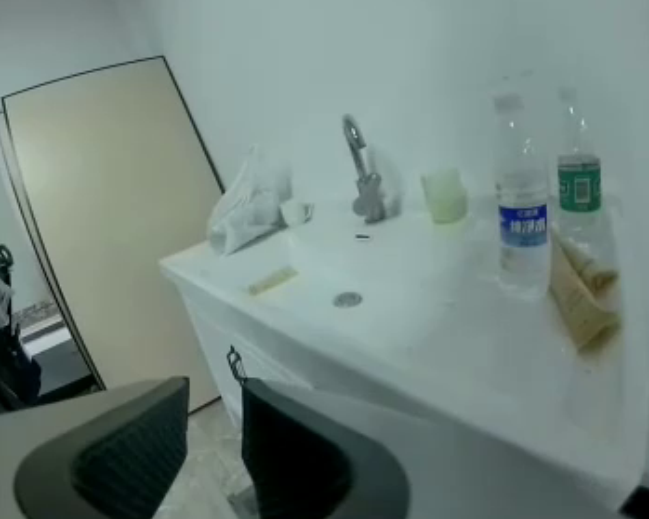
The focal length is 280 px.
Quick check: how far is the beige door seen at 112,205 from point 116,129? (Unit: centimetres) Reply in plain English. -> They're about 38.1cm apart.
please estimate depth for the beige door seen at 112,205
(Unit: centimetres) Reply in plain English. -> The beige door seen at 112,205 sits about 95.1cm away.
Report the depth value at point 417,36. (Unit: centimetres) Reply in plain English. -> 51.1cm.
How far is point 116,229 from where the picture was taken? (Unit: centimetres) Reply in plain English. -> Close to 96.0cm.
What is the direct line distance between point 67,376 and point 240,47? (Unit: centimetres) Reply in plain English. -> It comes to 202.9cm.
